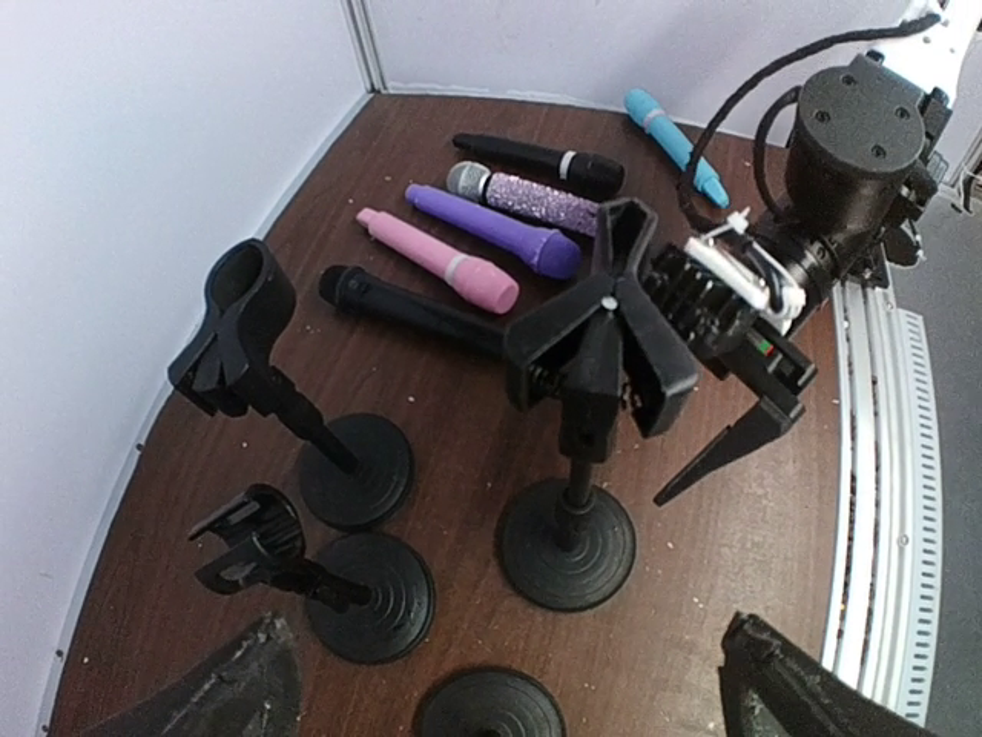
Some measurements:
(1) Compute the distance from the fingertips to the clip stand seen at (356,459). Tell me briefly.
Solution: 0.364 m, roughly.
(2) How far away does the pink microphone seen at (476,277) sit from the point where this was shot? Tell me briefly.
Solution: 0.497 m, roughly.
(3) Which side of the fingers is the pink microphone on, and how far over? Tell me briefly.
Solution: Maybe 0.033 m to the left.
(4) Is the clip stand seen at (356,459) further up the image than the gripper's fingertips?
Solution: Yes.
